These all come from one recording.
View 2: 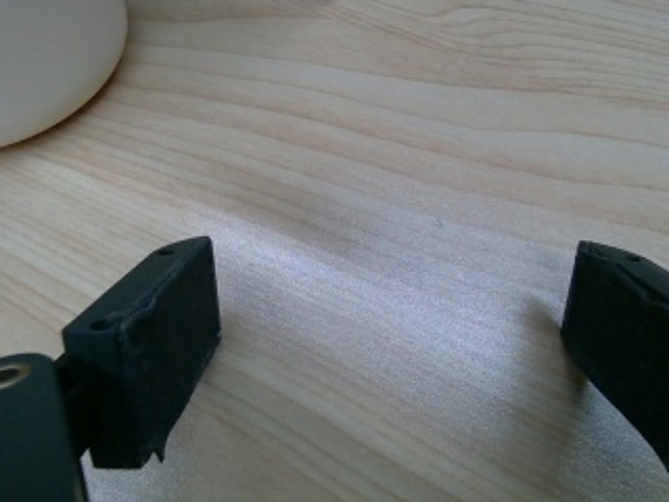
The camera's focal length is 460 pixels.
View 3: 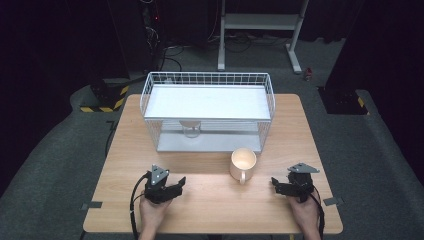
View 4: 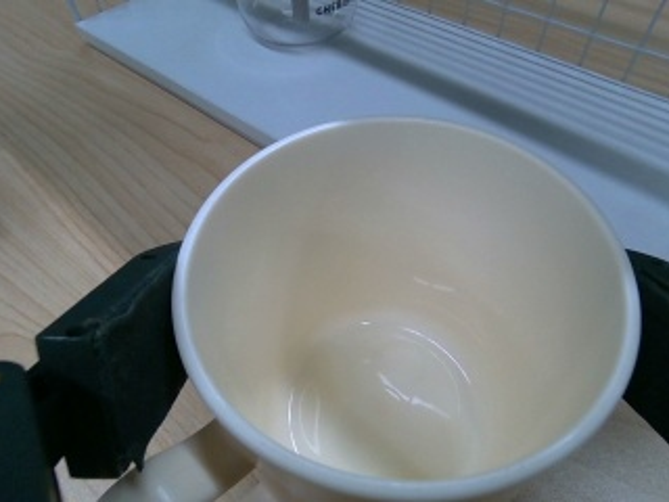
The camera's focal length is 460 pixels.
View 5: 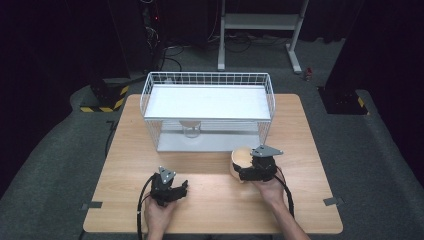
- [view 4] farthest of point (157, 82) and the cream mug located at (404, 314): point (157, 82)
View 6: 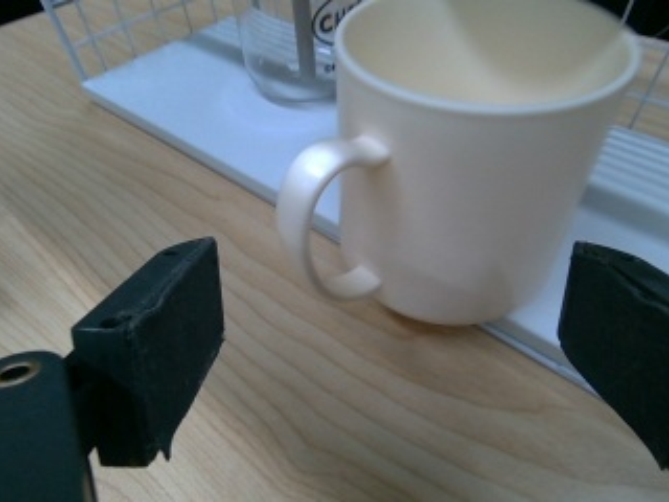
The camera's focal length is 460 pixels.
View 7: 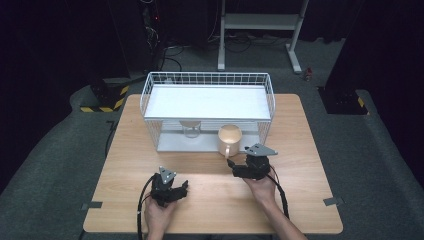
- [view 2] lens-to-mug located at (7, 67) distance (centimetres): 11
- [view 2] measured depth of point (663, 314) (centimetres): 7
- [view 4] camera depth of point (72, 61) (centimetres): 31
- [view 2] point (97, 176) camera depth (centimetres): 13
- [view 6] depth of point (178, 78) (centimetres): 31
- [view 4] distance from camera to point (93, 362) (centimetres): 6
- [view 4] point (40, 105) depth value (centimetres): 28
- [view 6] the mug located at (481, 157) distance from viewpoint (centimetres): 12
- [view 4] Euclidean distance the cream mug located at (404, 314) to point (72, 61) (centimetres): 30
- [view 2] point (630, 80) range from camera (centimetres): 14
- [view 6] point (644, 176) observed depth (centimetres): 21
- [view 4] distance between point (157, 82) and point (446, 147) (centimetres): 23
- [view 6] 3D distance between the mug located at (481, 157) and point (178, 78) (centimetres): 25
